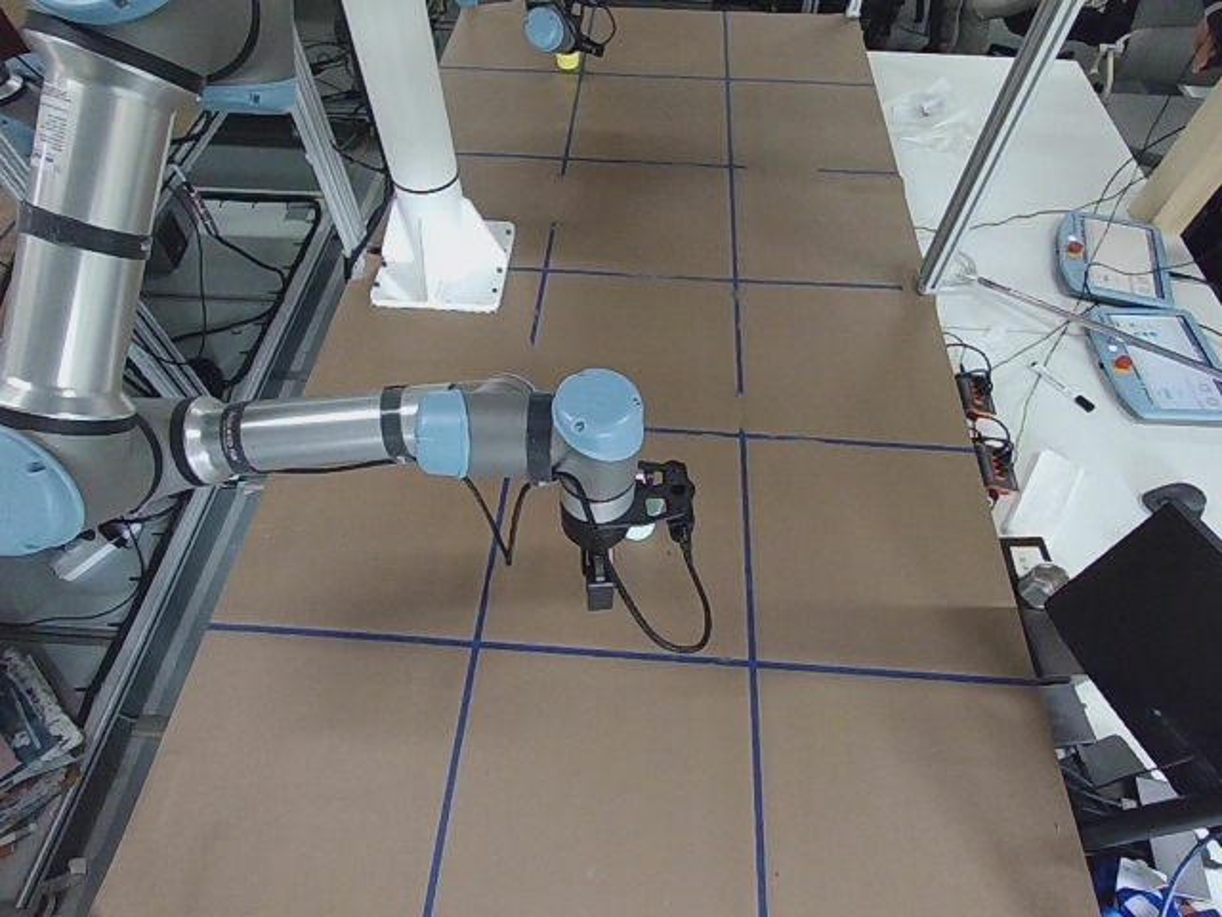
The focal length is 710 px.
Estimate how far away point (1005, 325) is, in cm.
152.0
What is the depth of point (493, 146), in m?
1.74
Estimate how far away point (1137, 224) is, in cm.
172.7
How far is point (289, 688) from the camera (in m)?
0.99
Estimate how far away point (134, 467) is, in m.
0.65
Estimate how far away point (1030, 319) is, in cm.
155.5
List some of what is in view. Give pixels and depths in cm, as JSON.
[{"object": "clear plastic bag", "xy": [927, 117], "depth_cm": 196.0}, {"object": "aluminium frame post", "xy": [1049, 33], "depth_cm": 101.6}, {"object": "black monitor", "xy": [1148, 618], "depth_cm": 82.2}, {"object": "stack of books", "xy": [39, 740], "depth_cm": 152.2}]
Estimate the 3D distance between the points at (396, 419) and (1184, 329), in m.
1.65
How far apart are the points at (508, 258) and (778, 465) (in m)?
0.72
